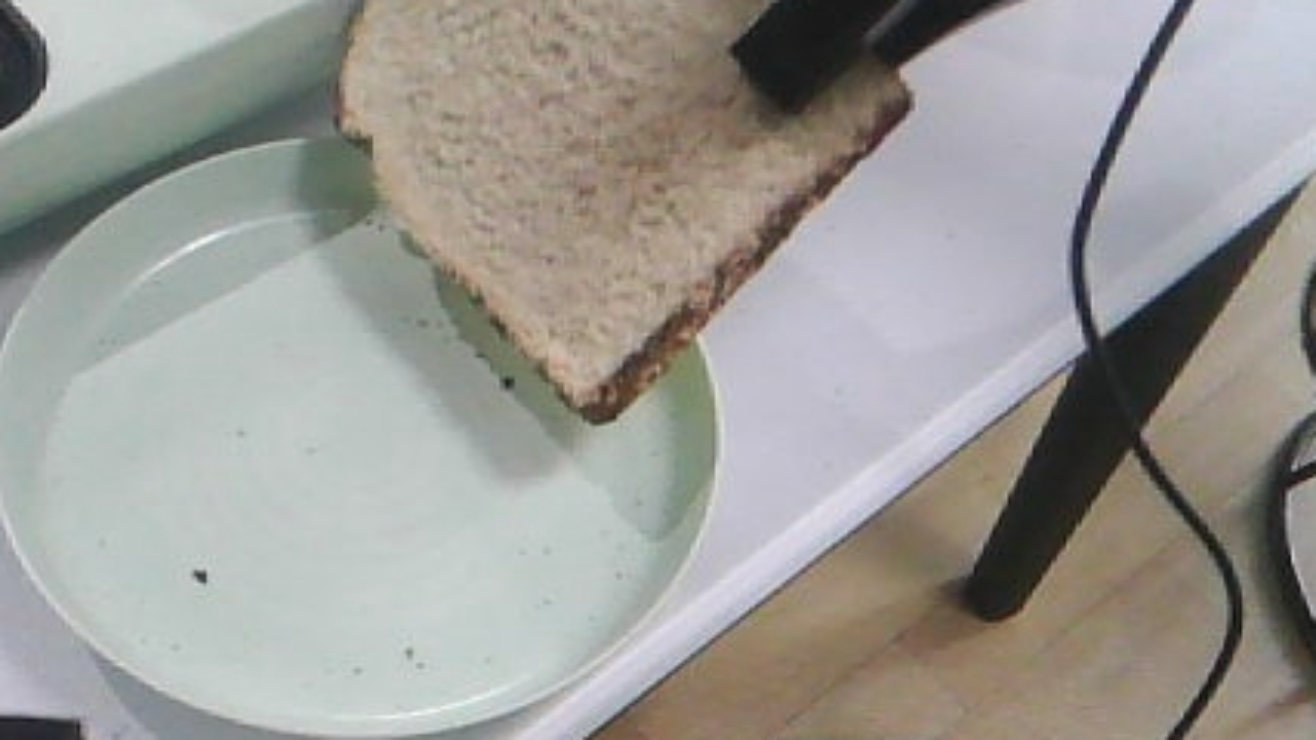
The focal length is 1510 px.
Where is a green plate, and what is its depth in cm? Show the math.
Position in the image: (294, 485)
Endpoints: (34, 287), (625, 638)
Span in pixels = √((625 - 34)² + (638 - 287)²) = 687 px
Real span ≈ 17.9 cm
Distance = focal length × real span / span in pixels = 1510 × 17.9 / 687 = 39.3 cm
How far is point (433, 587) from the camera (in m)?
0.377
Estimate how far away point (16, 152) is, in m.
0.380
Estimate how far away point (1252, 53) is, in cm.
51.1
